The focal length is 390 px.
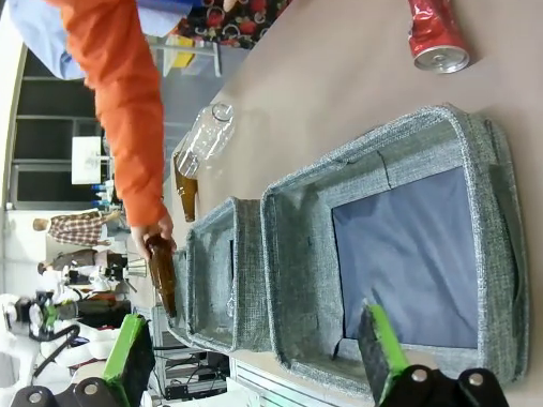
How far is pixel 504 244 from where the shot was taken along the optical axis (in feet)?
0.820

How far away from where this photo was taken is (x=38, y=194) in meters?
5.335

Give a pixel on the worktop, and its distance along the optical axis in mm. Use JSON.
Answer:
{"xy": [350, 79], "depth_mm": 458}

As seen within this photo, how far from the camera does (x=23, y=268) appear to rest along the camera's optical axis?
480.9 cm

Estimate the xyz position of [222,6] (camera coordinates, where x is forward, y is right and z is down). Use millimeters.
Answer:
(1132, -149, -632)

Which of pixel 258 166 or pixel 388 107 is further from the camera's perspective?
pixel 258 166

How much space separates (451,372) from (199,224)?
1.684ft

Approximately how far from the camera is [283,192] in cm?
46.7

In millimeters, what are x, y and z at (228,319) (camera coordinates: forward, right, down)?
(733, -82, 227)

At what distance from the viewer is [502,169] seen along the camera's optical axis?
0.875ft

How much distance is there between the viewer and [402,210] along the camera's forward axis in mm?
377

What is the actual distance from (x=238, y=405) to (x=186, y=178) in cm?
63.7

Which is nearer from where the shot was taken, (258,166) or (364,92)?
(364,92)

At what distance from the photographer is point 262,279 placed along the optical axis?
513 millimetres

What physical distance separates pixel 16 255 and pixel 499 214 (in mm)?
6069

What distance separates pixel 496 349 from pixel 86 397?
10.10 inches

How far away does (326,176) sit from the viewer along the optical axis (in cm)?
41.6

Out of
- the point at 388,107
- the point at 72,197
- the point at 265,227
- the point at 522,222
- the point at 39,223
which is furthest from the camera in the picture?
the point at 72,197
